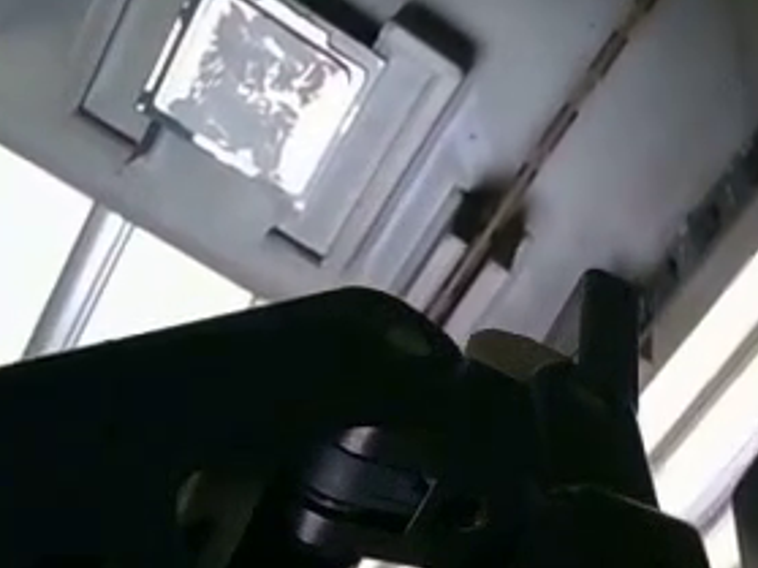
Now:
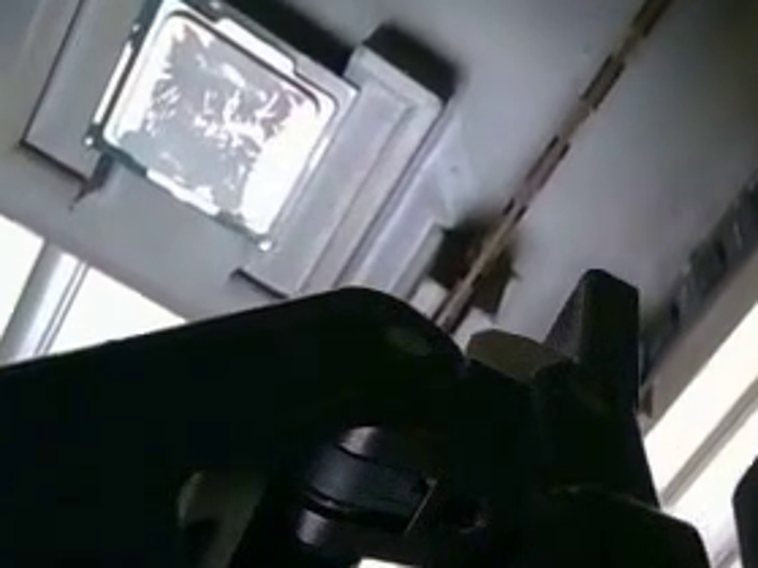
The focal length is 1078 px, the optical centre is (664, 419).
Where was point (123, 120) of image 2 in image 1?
[172, 89]
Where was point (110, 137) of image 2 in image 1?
[160, 104]
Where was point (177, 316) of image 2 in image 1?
[215, 273]
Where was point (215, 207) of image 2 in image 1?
[255, 169]
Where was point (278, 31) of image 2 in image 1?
[314, 7]
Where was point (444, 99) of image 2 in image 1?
[464, 70]
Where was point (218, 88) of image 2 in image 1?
[259, 59]
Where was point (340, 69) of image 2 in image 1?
[371, 42]
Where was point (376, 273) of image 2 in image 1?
[399, 232]
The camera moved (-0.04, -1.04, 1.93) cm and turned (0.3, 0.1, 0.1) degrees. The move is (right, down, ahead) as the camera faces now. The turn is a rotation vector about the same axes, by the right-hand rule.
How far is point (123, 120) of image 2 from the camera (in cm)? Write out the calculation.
Same point in image 1: (172, 89)
Lens distortion: small
Corrected for the turn = (172, 89) rotated by (-0.3, -0.1, -0.1) degrees = (170, 96)
Shift in x = 170 - 123 = 47 px
Pixels from centre = 170 - 664 = -494 px
Depth = (focal length · move right - pixels from centre · move ahead) / shift = (1078 · (-0.04) - (-494) · 1.93) / 47 = (-43.12 - (-953.42)) / 47 = 910.3 / 47 = 19.4 cm
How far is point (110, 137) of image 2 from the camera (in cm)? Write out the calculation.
Same point in image 1: (160, 104)
Lens distortion: small
Corrected for the turn = (160, 104) rotated by (-0.3, -0.1, -0.1) degrees = (158, 111)
Shift in x = 158 - 110 = 48 px
Pixels from centre = 158 - 664 = -506 px
Depth = (focal length · move right - pixels from centre · move ahead) / shift = (1078 · (-0.04) - (-506) · 1.93) / 48 = (-43.12 - (-976.58)) / 48 = 933.46 / 48 = 19.4 cm
